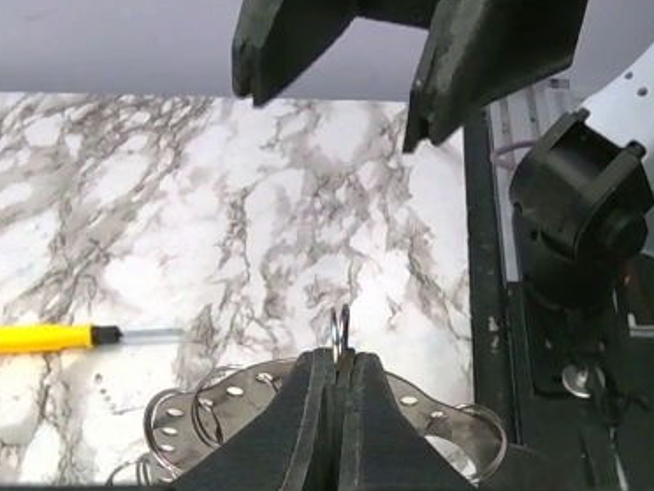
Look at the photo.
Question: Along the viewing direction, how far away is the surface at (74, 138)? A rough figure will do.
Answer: 29 inches.

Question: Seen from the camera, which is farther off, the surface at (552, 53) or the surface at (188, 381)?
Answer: The surface at (188, 381).

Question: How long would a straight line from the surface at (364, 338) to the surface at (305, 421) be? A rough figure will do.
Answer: 17 inches.

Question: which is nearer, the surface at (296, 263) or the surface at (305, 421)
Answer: The surface at (305, 421).

